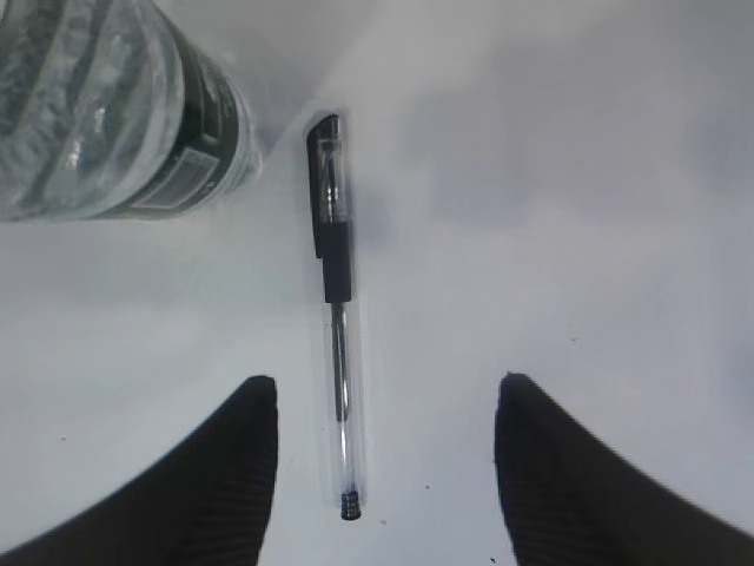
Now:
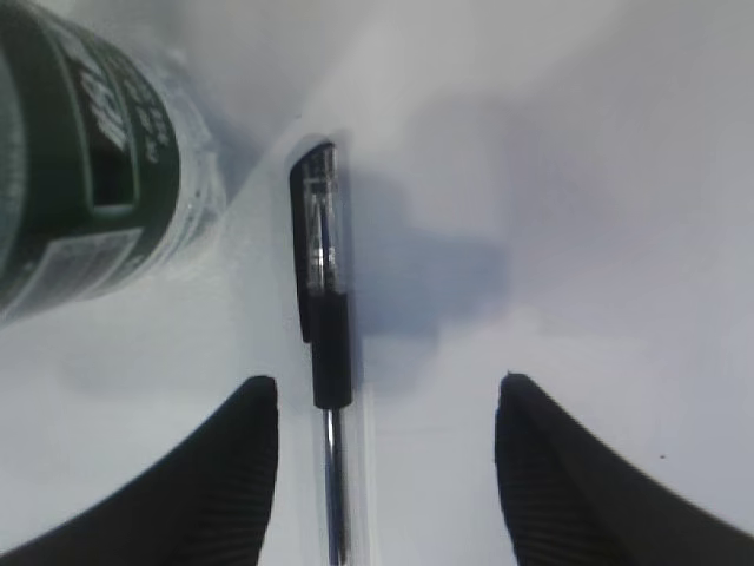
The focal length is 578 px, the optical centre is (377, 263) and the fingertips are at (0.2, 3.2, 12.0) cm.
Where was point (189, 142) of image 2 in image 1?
[241, 110]
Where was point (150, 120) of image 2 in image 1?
[223, 90]
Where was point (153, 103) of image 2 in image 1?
[223, 82]
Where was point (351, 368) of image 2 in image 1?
[351, 274]
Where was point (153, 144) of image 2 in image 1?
[226, 105]
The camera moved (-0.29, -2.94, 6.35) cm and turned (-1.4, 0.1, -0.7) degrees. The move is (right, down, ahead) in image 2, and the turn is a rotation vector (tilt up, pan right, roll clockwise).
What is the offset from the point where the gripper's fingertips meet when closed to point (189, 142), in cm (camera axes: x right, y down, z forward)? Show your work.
In image 1: (241, 110)
Lens distortion: small
Without the rotation = (241, 110) rotated by (1.4, -0.1, 0.7) degrees = (241, 93)
Disparity in x = 241 - 189 = 52 px
Pixels from centre = 241 - 377 = -136 px
Depth = (focal length * move right - pixels from centre * move ahead) / disparity = (578 * (-0.29) - (-136) * 6.35) / 52 = (-167.62 - (-863.6)) / 52 = 695.98 / 52 = 13.4 cm
Right of the camera = (x - centre x) * depth / focal length = (189 - 377) * 13.4 / 578 = -4.4 cm
Down from the camera = (y - centre y) * depth / focal length = (142 - 263) * 13.4 / 578 = -2.8 cm
From the fingertips = (right, down, depth) - fingertips = (-4.4, -2.8, 13.4) - (0.2, 3.2, 12.0) = (-4.6, -6.0, 1.4) cm
Between the fingers? no
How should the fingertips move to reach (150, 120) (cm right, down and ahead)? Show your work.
In image 1: (223, 90)
Lens distortion: small
Without the rotation = (223, 90) rotated by (1.4, -0.1, 0.7) degrees = (223, 73)
Disparity in x = 223 - 150 = 73 px
Pixels from centre = 223 - 377 = -154 px
Depth = (focal length * move right - pixels from centre * move ahead) / disparity = (578 * (-0.29) - (-154) * 6.35) / 73 = (-167.62 - (-977.9)) / 73 = 810.28 / 73 = 11.1 cm
Right of the camera = (x - centre x) * depth / focal length = (150 - 377) * 11.1 / 578 = -4.4 cm
Down from the camera = (y - centre y) * depth / focal length = (120 - 263) * 11.1 / 578 = -2.7 cm
From the fingertips = (right, down, depth) - fingertips = (-4.4, -2.7, 11.1) - (0.2, 3.2, 12.0) = (-4.6, -5.9, -0.9) cm
Between the fingers? no
